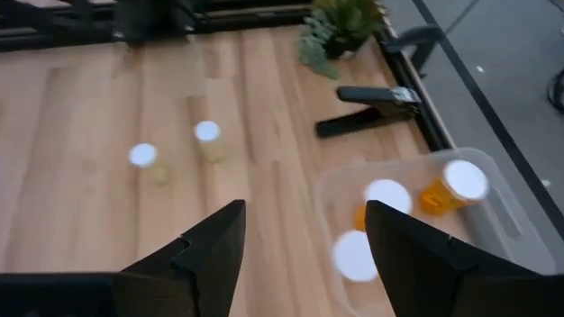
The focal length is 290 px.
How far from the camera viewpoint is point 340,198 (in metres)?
0.363

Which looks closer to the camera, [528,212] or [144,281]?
[144,281]

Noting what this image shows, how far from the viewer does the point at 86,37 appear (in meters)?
0.462

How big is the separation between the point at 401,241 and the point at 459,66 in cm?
194.9

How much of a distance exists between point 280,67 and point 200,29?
152 millimetres

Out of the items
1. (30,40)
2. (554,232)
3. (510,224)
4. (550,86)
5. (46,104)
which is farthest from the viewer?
(550,86)

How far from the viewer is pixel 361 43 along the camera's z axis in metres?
0.434

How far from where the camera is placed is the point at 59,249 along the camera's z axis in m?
0.321

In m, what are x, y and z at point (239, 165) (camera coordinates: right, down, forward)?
(-0.055, 0.009, 0.379)

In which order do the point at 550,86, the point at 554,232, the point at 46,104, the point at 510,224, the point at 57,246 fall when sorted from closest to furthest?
the point at 510,224 → the point at 57,246 → the point at 46,104 → the point at 554,232 → the point at 550,86

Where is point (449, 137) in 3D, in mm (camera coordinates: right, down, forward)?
(228, -29, 394)

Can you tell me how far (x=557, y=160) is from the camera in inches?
54.54

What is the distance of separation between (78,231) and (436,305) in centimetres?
38.1

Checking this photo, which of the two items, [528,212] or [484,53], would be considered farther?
[484,53]

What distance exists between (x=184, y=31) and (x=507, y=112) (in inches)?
67.43

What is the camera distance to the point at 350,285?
0.316 meters

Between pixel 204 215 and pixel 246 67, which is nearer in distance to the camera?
pixel 204 215

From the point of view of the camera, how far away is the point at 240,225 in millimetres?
91

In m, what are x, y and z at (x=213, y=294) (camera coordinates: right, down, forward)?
(-0.016, 0.033, 0.069)

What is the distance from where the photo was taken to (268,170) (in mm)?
377

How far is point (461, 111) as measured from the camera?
1505mm

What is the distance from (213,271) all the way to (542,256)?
324 millimetres

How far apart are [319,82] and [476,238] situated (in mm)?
296
